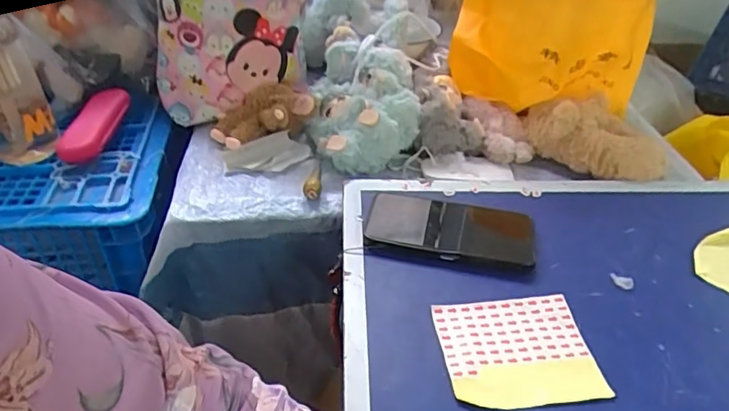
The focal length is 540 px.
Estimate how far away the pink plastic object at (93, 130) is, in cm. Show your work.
Opposite edges: (123, 89), (66, 163)
Actual size ≈ 11.6 cm
Size in pixels = √((123 − 66)² + (163 − 89)²) = 93 px
Depth = focal length × actual size / size in pixels = 540 × 11.6 / 93 = 67.4 cm
